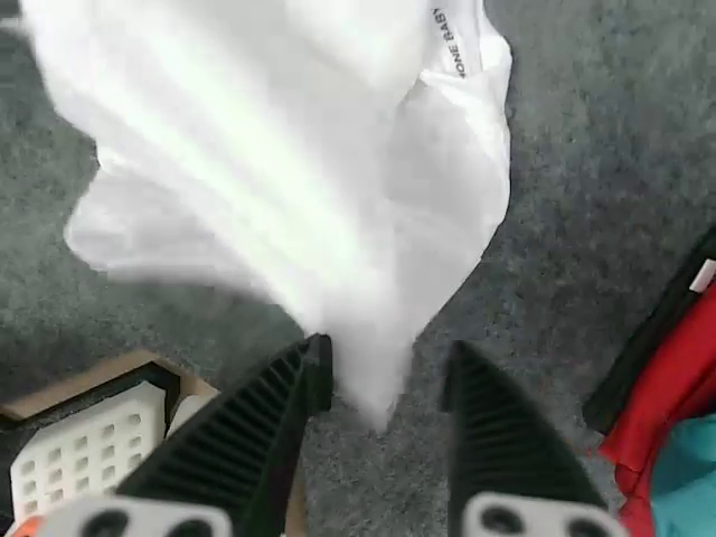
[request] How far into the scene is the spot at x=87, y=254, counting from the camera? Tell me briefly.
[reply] The camera is 19 cm from the spot at x=87, y=254.
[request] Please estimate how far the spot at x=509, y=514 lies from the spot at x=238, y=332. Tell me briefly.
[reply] Best guess: 15 cm.
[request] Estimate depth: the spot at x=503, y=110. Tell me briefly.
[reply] 19 cm from the camera.
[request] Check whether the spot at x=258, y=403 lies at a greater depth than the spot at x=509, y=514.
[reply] Yes
